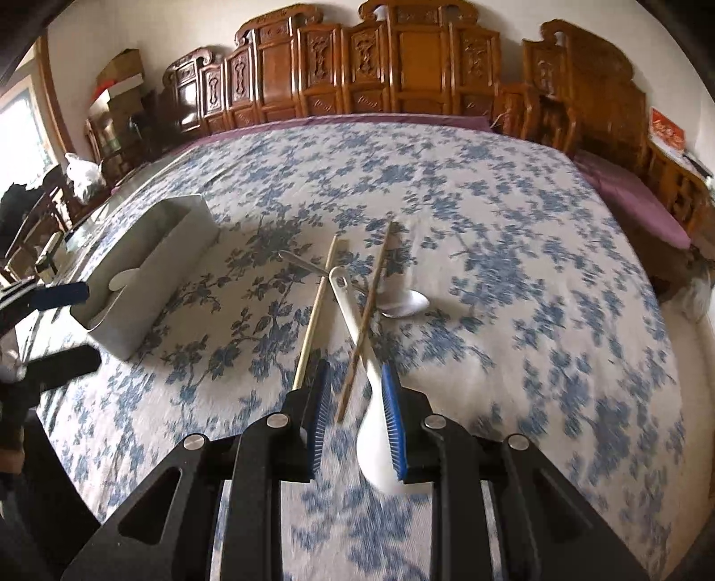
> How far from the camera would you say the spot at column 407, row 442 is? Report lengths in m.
Roughly 0.073 m from the viewpoint.
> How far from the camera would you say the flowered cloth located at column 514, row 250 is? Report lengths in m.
Roughly 0.239 m from the viewpoint.
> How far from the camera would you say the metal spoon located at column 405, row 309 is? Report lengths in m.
Roughly 0.210 m from the viewpoint.
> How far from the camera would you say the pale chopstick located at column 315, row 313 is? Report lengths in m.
Roughly 0.214 m from the viewpoint.
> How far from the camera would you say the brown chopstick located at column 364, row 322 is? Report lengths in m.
Roughly 0.204 m from the viewpoint.
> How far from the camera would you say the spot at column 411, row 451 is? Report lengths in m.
Roughly 0.070 m from the viewpoint.
